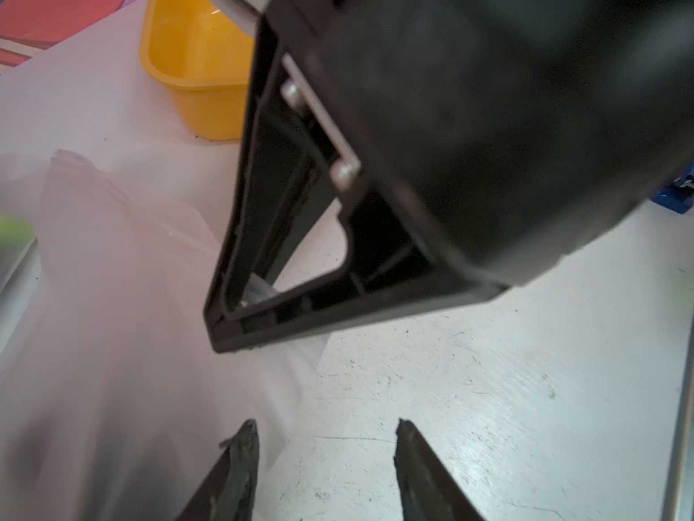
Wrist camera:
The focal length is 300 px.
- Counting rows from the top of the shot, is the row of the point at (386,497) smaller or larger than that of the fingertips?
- Larger.
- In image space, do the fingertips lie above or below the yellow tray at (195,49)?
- Below.
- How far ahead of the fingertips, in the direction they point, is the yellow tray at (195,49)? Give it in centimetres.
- 36.5 centimetres.
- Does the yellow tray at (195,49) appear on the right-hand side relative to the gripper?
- No.
